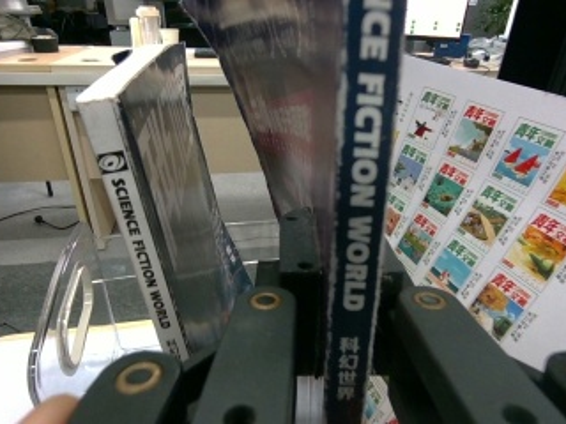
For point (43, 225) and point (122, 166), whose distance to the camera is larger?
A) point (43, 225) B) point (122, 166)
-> A) point (43, 225)
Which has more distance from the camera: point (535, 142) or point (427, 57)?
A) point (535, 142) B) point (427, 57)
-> B) point (427, 57)
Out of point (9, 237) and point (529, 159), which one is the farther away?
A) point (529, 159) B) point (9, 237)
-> B) point (9, 237)
